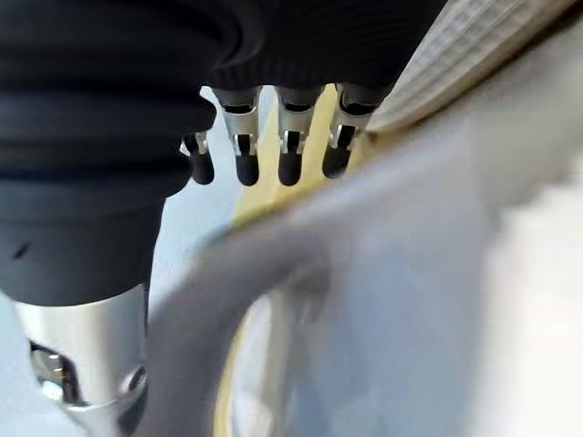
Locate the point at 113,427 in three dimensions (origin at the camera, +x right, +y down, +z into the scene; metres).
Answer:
(-0.048, 0.056, 0.075)

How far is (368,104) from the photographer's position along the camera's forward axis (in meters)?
0.110

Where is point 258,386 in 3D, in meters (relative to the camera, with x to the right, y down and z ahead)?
(-0.019, 0.098, 0.170)

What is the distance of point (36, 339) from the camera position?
0.198 ft

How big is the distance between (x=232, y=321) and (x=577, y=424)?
0.157 meters

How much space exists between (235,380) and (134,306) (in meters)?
0.127

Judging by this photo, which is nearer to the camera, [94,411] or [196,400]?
[94,411]

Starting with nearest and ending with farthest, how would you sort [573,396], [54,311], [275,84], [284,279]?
[54,311] < [275,84] < [573,396] < [284,279]

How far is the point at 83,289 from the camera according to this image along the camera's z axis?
0.058m

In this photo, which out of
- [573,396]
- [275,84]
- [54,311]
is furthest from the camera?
[573,396]

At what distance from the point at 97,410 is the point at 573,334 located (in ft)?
0.579

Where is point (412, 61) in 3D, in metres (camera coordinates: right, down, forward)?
(0.067, -0.087, 0.176)

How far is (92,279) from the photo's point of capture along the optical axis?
5.8 cm

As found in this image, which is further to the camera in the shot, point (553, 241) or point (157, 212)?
point (553, 241)

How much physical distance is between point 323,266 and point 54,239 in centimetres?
15.3

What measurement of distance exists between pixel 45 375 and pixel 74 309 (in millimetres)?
21

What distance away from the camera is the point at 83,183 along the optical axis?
0.047 meters

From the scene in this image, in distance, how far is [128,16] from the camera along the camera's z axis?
39mm

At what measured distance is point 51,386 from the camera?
0.064 m

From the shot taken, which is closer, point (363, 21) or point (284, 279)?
point (363, 21)

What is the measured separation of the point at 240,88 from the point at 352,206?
111mm

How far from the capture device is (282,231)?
0.540 feet

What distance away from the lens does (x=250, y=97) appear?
0.120 metres
